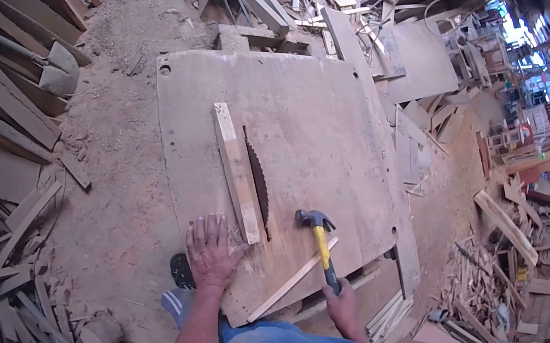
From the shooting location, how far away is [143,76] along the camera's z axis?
1201 millimetres

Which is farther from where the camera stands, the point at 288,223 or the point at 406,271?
the point at 406,271

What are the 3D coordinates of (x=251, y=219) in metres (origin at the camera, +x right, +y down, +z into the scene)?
(-0.056, 0.112, 0.589)

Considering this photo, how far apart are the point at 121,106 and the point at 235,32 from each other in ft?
2.55

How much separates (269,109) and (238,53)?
0.20 metres

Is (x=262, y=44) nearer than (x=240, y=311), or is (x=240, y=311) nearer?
(x=240, y=311)

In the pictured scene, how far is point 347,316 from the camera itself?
1.646 ft

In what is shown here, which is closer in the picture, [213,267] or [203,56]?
[213,267]

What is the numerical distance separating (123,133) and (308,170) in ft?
3.37

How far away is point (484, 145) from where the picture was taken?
3.67m

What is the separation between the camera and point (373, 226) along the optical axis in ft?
2.72

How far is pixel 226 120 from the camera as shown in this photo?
0.61 meters

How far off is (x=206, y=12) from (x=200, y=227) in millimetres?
1416

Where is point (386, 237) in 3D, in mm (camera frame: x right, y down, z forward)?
(409, 251, 859)

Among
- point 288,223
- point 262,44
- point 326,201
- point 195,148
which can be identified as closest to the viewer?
point 195,148

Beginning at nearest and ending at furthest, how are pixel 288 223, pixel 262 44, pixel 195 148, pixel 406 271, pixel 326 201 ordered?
pixel 195 148, pixel 288 223, pixel 326 201, pixel 262 44, pixel 406 271

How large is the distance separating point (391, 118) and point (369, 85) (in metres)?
1.04

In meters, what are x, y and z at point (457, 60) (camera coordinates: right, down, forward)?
(1.947, -1.203, 2.029)

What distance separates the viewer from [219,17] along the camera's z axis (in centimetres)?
139.5

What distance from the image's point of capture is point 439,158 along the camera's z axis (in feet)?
8.91

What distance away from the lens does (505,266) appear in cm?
284.3

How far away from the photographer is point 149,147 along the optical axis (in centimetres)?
126.0

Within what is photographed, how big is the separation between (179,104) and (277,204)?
368 mm
